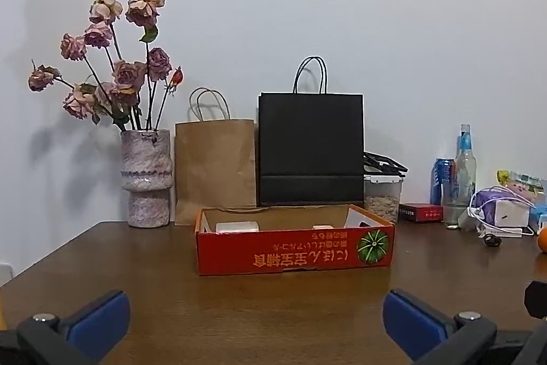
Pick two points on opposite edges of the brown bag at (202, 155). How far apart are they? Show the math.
Real size ≈ 21.0 cm
Edges: (174, 156), (254, 155)
Size in the image = √((254 − 174)² + (156 − 155)²) = 80 px
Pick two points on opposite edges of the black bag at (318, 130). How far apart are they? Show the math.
Real size ≈ 25.8 cm
Edges: (258, 130), (363, 130)
Size in the image = 363 − 258 = 105 px
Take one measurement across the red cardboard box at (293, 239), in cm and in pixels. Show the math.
Real size ≈ 32.8 cm
Edges: (196, 242), (393, 236)
Size in the image = √((393 − 196)² + (242 − 236)²) = 197 px
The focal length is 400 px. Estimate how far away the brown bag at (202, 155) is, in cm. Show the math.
Distance from the camera = focal length × real size / size in the image = 400 × 21.0 / 80 = 105.0 cm
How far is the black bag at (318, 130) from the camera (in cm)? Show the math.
Distance from the camera = focal length × real size / size in the image = 400 × 25.8 / 105 = 98.3 cm
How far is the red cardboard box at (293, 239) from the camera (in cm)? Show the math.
Distance from the camera = focal length × real size / size in the image = 400 × 32.8 / 197 = 66.6 cm
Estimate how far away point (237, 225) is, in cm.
81.0
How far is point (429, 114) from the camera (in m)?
1.065
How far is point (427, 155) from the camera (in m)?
1.082
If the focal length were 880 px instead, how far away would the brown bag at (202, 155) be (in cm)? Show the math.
Distance from the camera = focal length × real size / size in the image = 880 × 21.0 / 80 = 231.0 cm
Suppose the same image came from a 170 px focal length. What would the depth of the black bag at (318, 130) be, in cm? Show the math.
Distance from the camera = focal length × real size / size in the image = 170 × 25.8 / 105 = 41.8 cm
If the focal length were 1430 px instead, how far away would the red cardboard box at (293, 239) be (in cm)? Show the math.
Distance from the camera = focal length × real size / size in the image = 1430 × 32.8 / 197 = 238.1 cm
